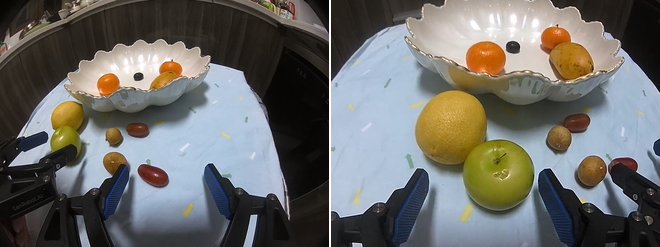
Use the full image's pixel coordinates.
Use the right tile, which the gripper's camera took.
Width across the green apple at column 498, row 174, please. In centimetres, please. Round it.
5 centimetres

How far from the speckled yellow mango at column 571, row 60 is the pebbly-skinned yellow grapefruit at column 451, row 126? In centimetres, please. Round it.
16 centimetres

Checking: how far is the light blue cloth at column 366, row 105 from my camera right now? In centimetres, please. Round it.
19 centimetres

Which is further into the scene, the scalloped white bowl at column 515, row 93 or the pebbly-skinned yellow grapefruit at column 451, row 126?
The scalloped white bowl

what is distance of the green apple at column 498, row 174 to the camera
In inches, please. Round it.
4 inches

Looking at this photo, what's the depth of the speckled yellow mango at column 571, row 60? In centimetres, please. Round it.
19 centimetres

